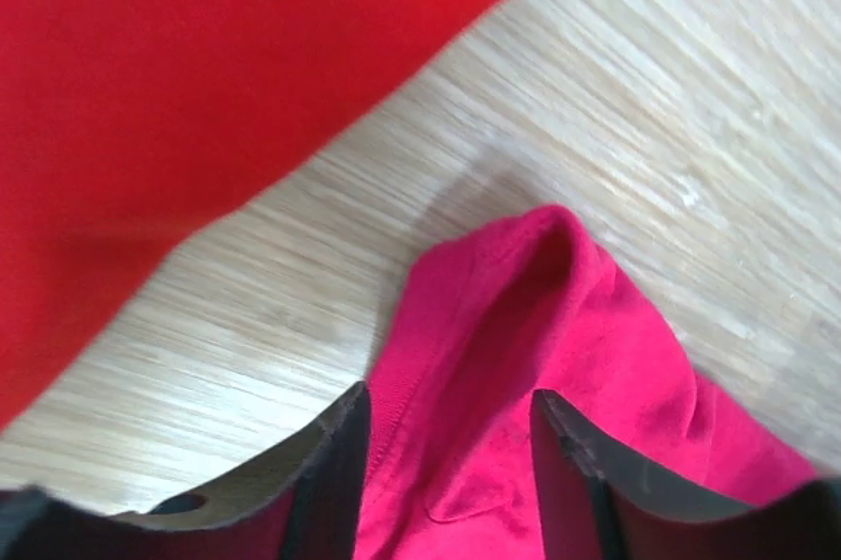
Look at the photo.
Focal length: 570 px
How much left-right adjustment before the fingers are lined up with the crimson cloth located at x=518, y=307? A rough figure will do. Write numbers in words. -> right by two centimetres
the depth at the crimson cloth located at x=518, y=307? A rough figure will do. Write numbers in words. -> sixteen centimetres
